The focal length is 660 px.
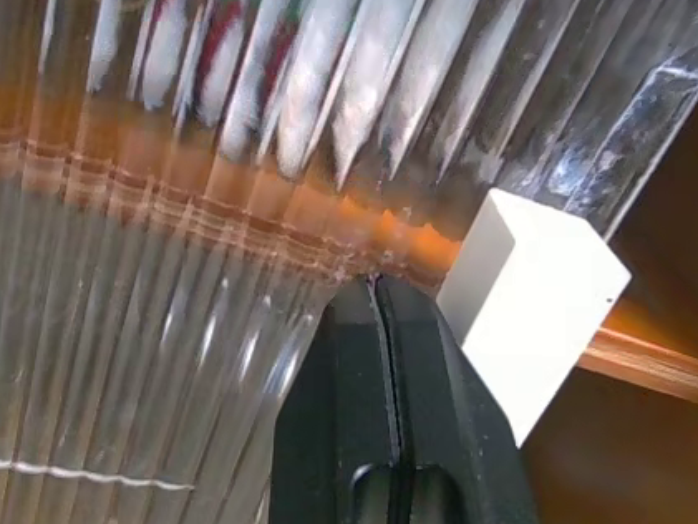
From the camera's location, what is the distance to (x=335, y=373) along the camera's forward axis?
79 millimetres

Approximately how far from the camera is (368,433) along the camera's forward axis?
0.231 ft

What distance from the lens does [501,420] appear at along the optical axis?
0.246 ft

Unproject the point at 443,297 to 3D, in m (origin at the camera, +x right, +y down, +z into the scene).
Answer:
(0.015, 0.006, 0.107)

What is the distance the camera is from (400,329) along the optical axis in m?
0.087

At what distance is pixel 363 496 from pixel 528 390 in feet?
0.143

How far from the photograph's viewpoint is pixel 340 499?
0.213ft

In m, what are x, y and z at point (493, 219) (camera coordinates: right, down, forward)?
(0.022, -0.006, 0.099)

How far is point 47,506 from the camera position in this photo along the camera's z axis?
0.549 ft

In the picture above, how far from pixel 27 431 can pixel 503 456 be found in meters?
0.130

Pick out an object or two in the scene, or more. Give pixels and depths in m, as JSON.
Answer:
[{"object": "white handle", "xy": [531, 310], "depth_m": 0.096}]

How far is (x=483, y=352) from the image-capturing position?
97 mm

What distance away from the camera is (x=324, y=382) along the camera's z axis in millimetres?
80
